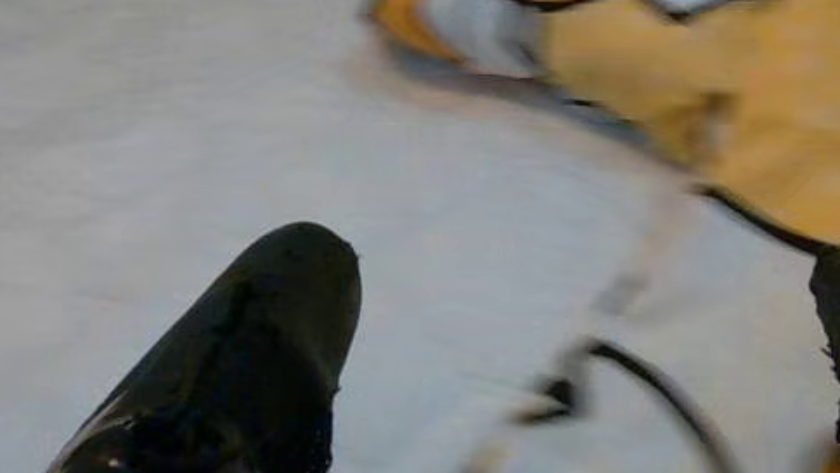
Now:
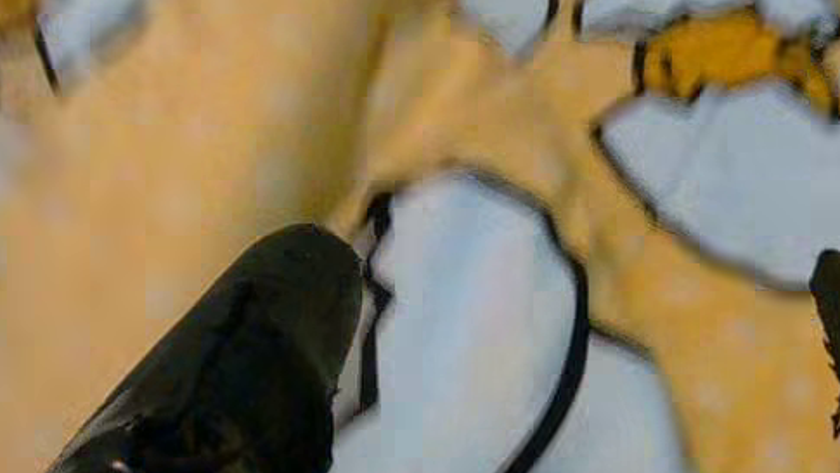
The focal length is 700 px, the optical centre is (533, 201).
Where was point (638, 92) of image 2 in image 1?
out of view
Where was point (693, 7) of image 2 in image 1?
out of view
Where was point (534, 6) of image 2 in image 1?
out of view
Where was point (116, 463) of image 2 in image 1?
on the gripper
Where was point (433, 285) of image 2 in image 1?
out of view
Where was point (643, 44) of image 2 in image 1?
out of view
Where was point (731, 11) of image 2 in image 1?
out of view
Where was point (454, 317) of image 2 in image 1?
out of view
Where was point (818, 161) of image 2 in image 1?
out of view
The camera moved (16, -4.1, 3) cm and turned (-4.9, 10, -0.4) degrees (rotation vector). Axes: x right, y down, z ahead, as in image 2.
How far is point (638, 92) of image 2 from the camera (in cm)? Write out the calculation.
In image 1: out of view, so can't triangulate
Estimated depth ≈ 32.3 cm
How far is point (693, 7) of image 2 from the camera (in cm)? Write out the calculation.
In image 1: out of view, so can't triangulate
Estimated depth ≈ 37.2 cm
